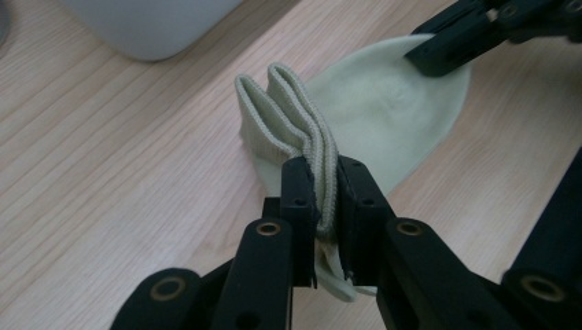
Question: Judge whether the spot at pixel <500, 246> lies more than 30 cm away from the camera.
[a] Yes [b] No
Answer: b

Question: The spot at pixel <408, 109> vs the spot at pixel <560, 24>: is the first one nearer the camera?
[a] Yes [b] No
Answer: b

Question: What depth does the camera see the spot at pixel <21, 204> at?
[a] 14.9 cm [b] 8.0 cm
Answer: a

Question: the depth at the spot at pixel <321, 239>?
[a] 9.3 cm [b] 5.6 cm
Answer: a

